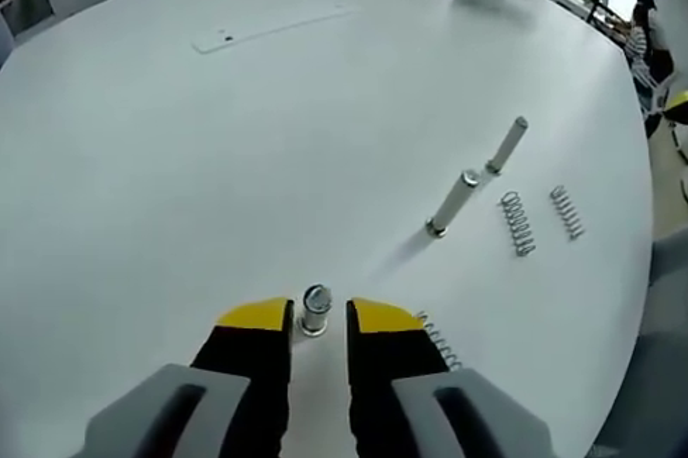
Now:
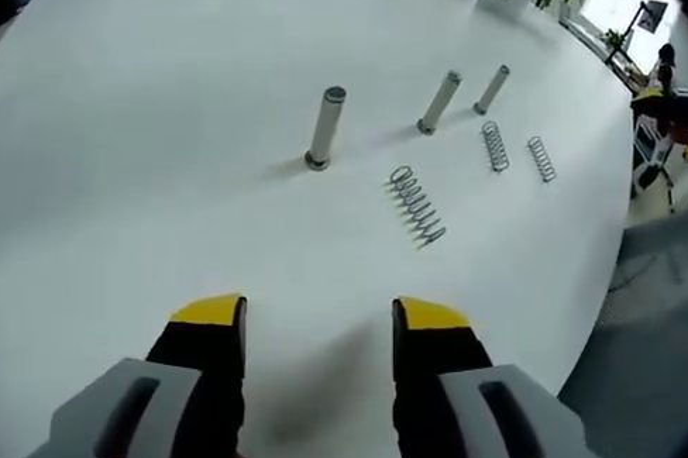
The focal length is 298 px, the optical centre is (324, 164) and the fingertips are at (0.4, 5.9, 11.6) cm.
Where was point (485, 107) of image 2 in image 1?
[500, 166]
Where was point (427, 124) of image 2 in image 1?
[439, 225]
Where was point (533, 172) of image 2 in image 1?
[560, 229]
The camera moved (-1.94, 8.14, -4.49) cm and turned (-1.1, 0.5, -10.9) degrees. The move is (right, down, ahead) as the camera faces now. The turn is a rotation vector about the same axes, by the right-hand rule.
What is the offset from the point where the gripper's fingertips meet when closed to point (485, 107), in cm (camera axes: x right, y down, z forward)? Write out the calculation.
In image 1: (500, 166)
Lens distortion: too large to triangulate
Depth by eye ≈ 27.4 cm
Right of the camera ≈ 16.8 cm
Down from the camera ≈ -5.9 cm
From the fingertips = (right, down, depth) − fingertips = (16.8, -5.9, 27.4) − (0.4, 5.9, 11.6) = (16.4, -11.8, 15.8) cm
Would the fingertips close on that exact spot? no
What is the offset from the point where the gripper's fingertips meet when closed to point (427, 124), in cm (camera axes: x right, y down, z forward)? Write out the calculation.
In image 1: (439, 225)
Lens distortion: small
Corrected for the turn = (439, 225) rotated by (1.1, -0.5, 10.9) degrees = (423, 239)
Parallax in y = 239 − 124 = 115 px
Pixels from centre = 239 − 164 = 75 px
Depth = (focal length × move down − pixels from centre × move ahead) / parallax = (298 × 8.14 − 75 × (-4.49)) / 115 = (2425.72 − (-336.75)) / 115 = 2762.47 / 115 = 24.0 cm
Right of the camera ≈ 8.8 cm
Down from the camera ≈ -3.4 cm
From the fingertips = (right, down, depth) − fingertips = (8.8, -3.4, 24.0) − (0.4, 5.9, 11.6) = (8.4, -9.3, 12.4) cm
Would the fingertips close on that exact spot? no
